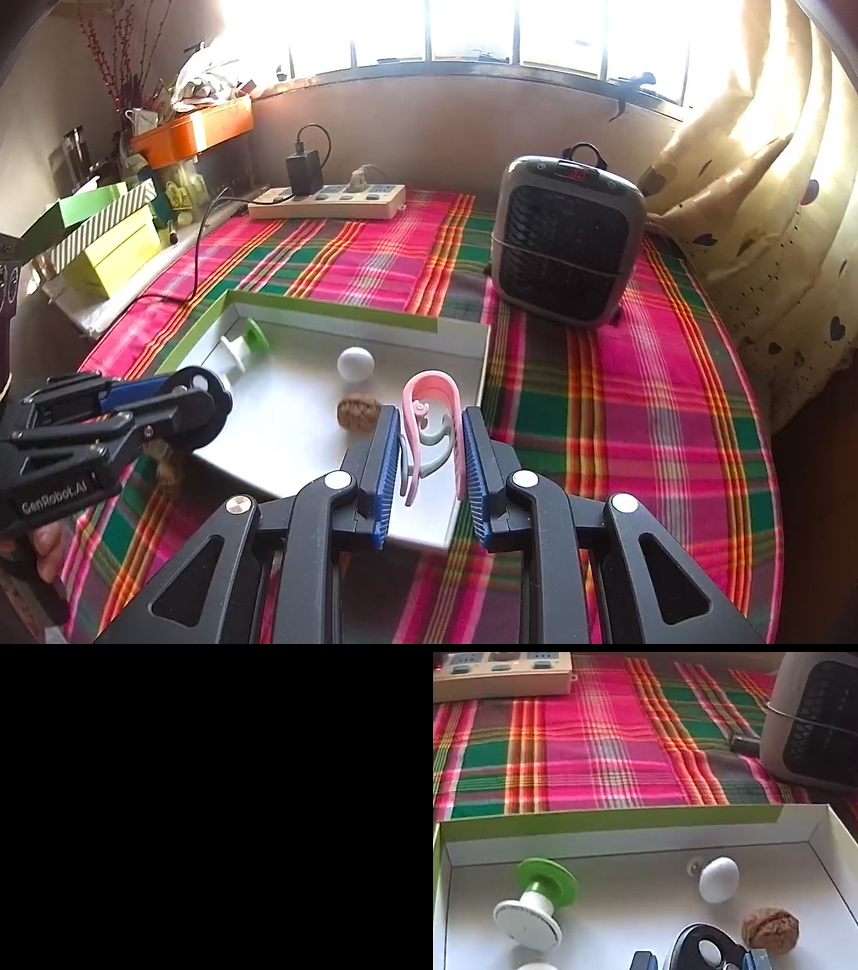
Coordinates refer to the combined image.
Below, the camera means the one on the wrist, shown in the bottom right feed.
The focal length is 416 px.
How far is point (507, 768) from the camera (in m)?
0.270
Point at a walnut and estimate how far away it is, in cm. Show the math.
Position in the image: (770, 929)
Endpoints: (741, 925), (799, 936)
Span in the image = √((799 − 741)² + (936 − 925)²) = 59 px
Real span ≈ 3.0 cm
Distance = focal length × real span ÷ span in the image = 416 × 3.0 ÷ 59 = 21.2 cm
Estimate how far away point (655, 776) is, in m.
0.302
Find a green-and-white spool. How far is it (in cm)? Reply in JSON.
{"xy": [534, 901], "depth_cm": 17.3}
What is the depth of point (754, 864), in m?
0.258
